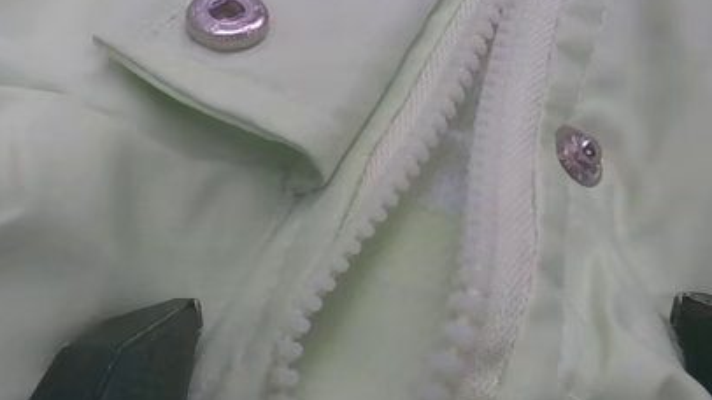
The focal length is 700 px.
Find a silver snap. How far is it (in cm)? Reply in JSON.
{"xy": [227, 18], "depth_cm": 10.2}
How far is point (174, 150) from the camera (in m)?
0.097
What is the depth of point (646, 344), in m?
0.090
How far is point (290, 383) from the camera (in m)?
0.085
